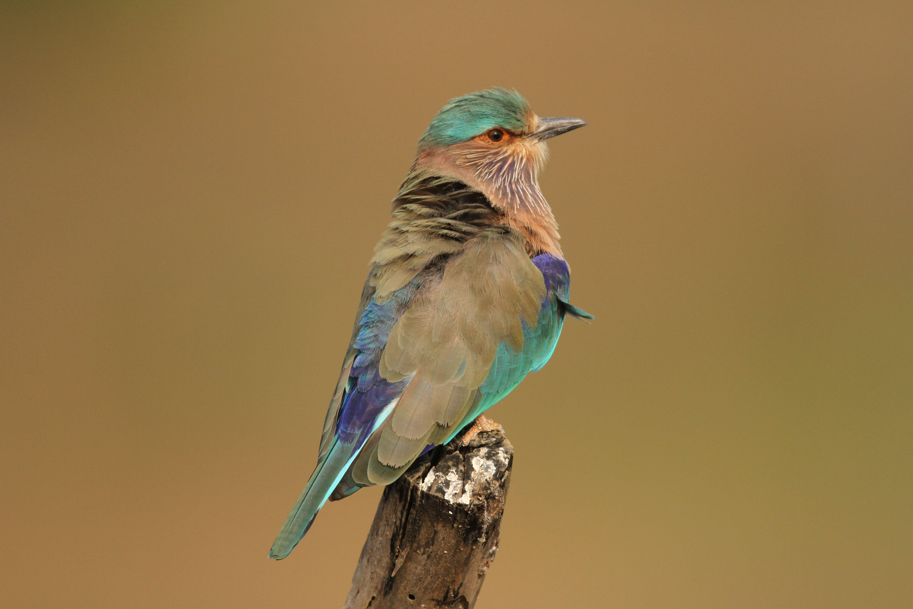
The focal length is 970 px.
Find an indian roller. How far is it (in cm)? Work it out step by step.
Position in the image: (445, 300)
Opposite edges: (277, 559), (529, 106)
Size in the image = sqrt((529 - 277)^2 + (559 - 106)^2) = 518 px
Physical size ≈ 26.5 cm
Distance from the camera = focal length * physical size / size in the image = 970 * 26.5 / 518 = 49.6 cm
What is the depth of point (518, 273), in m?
0.500
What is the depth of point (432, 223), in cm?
51.7
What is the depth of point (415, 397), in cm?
46.0
